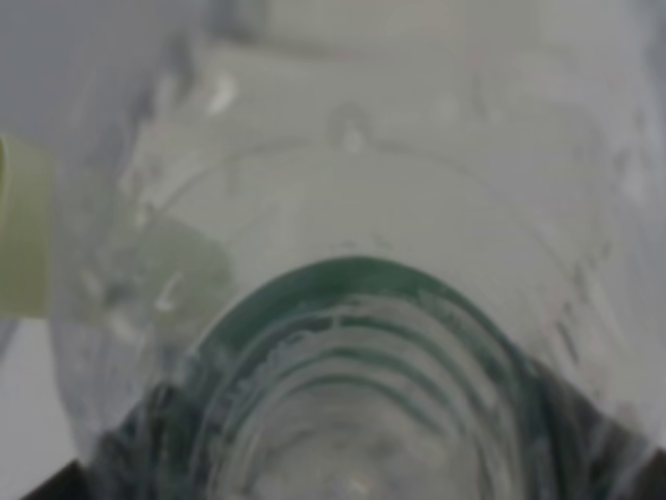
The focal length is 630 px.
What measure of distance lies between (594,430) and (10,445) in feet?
0.88

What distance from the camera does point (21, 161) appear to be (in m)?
0.21

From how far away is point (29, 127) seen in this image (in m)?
0.38

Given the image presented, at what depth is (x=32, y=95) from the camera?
37.9cm

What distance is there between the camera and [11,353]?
29.5 cm

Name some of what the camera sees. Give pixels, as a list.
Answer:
- bottle (354, 314)

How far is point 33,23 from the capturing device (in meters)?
0.38

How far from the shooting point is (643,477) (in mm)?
78

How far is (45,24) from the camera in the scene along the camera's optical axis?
14.96 inches

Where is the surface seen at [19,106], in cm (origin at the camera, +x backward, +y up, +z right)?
(-37.9, 8.7, -19.0)

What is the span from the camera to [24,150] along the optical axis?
20.9 centimetres

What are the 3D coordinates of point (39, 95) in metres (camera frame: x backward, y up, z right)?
(-0.379, 0.094, -0.178)
